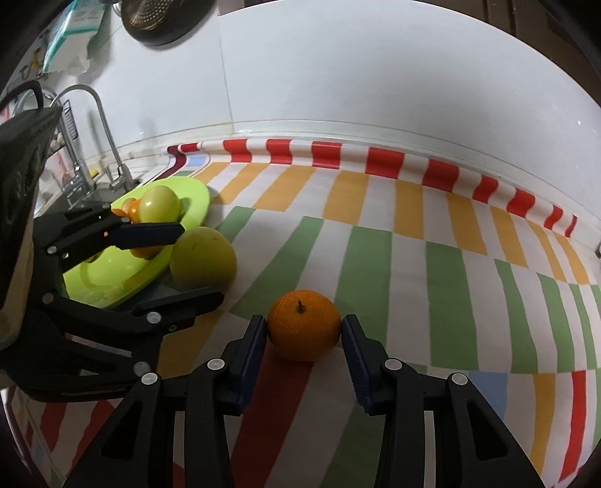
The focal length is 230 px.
With respect to the orange @ (303,321), what is the relative position of the striped cloth @ (460,283) along the camera's left/right, up/down and forward/back axes? -> 12.6 centimetres to the right, 0.9 centimetres up, 4.8 centimetres forward.
When the green plate @ (109,278) is moved to the striped cloth @ (460,283), does it go right or left in the photo? -> Right.
Is the orange @ (303,321) narrow enough to fit between fingers with a 2 centimetres opening? -> Nope.
